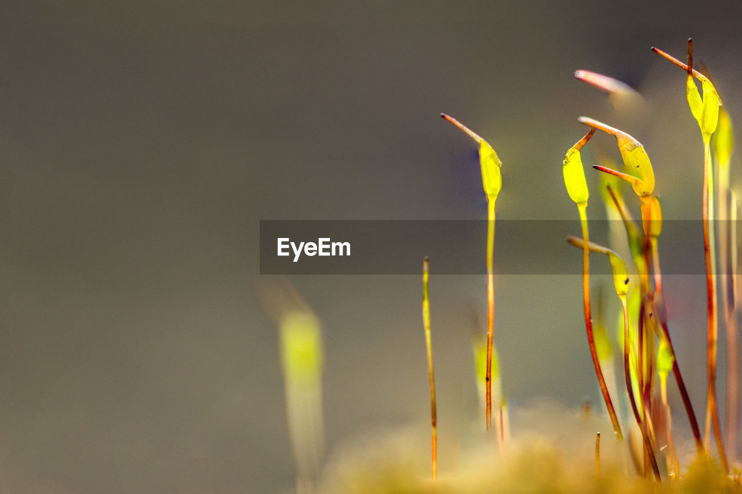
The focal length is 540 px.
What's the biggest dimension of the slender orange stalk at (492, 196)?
1.3 centimeters

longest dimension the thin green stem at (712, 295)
1.4 centimeters

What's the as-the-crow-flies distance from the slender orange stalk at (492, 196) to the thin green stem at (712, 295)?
1.0 centimeters

